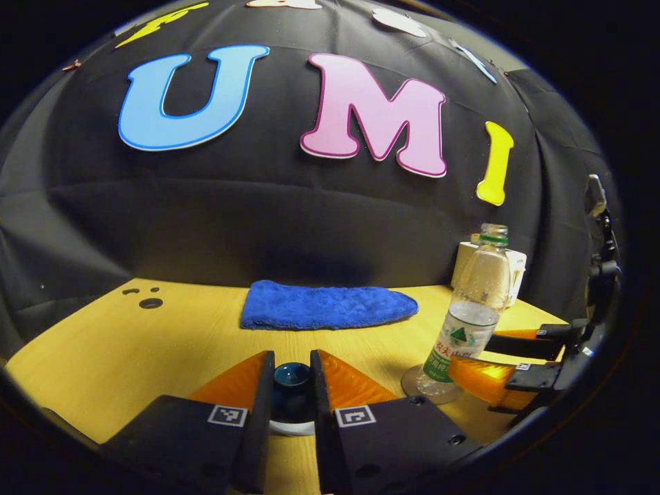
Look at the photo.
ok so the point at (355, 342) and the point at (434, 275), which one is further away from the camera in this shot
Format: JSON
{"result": "point at (434, 275)"}
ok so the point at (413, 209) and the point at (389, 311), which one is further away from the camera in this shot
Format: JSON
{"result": "point at (413, 209)"}
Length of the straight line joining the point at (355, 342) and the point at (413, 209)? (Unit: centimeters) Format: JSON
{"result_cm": 33.6}
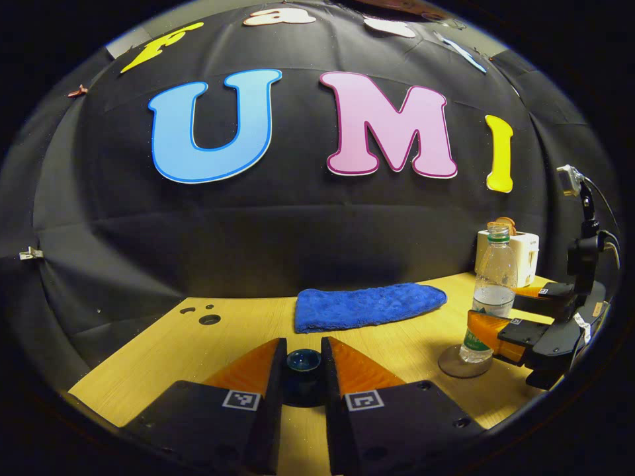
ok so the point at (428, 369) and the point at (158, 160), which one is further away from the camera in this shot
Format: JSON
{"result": "point at (158, 160)"}
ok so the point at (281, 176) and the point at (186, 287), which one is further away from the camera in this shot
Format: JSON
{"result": "point at (186, 287)"}
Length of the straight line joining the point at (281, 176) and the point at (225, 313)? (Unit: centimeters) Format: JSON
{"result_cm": 39.0}
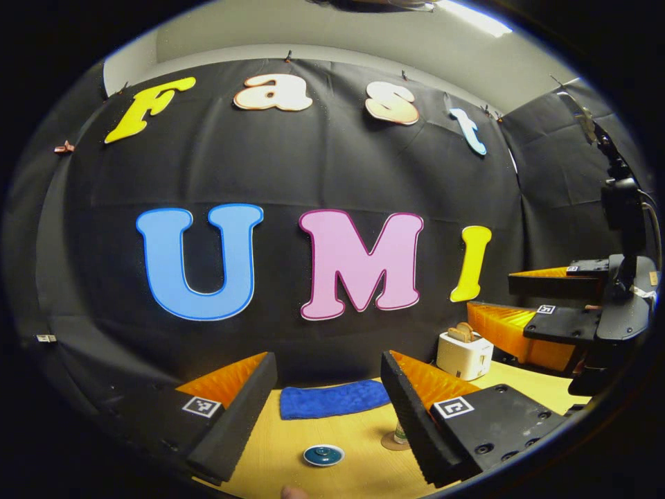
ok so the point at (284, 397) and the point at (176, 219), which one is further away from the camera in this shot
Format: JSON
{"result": "point at (284, 397)"}
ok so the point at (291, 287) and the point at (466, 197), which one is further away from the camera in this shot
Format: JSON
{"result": "point at (466, 197)"}
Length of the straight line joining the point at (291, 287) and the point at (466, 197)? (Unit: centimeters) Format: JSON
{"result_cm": 66.2}
